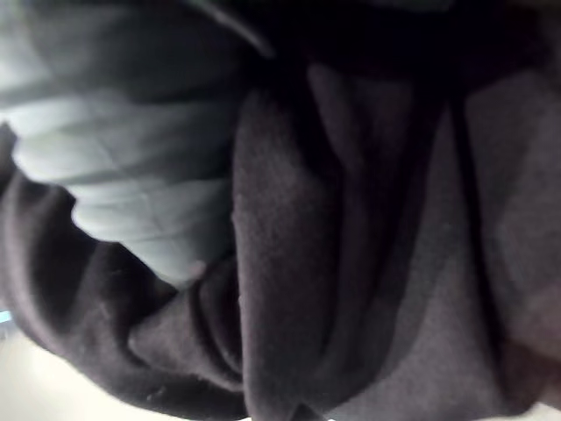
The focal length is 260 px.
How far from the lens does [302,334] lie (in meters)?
0.058

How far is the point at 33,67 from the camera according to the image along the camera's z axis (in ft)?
0.139

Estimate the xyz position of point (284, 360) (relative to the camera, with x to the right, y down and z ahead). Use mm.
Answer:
(2, 31, 58)

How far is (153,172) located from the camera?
0.173 feet

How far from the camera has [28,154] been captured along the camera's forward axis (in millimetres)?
52

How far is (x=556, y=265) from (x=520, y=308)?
1.1 cm

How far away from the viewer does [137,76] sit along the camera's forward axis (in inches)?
1.74

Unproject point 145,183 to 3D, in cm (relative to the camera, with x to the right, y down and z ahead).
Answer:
(-2.6, -0.8, 5.4)

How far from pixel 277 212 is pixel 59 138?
43mm

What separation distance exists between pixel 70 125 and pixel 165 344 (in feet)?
0.162

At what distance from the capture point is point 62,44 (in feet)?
0.134

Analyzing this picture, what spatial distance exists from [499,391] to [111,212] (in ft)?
0.307

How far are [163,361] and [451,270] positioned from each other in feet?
0.225

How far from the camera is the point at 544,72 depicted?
0.049 m

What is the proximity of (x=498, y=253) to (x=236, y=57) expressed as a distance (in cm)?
6.3

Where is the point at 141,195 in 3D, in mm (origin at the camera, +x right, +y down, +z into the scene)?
(-28, -6, 56)

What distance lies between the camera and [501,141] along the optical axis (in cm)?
5.2

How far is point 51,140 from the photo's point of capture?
50mm
